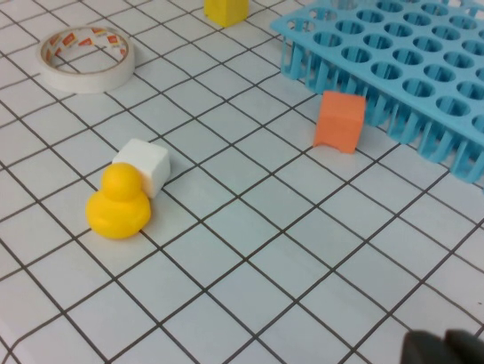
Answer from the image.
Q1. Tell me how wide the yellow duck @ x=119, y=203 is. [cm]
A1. 4.2

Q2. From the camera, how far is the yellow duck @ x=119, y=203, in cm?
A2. 38.5

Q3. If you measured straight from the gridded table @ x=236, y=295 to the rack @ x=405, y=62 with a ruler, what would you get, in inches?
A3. 11.7

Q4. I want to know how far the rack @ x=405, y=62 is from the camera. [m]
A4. 0.508

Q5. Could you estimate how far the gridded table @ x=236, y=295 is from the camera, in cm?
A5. 36.1

